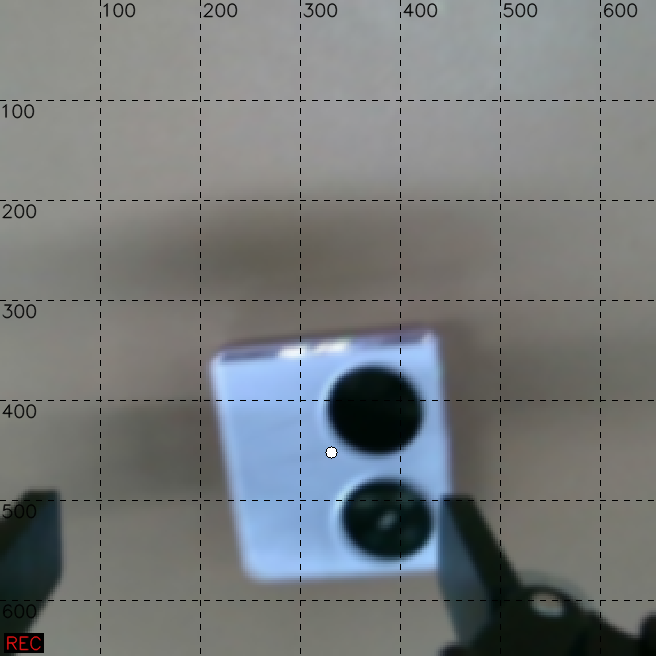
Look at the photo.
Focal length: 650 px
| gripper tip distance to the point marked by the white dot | 0.05 metres |
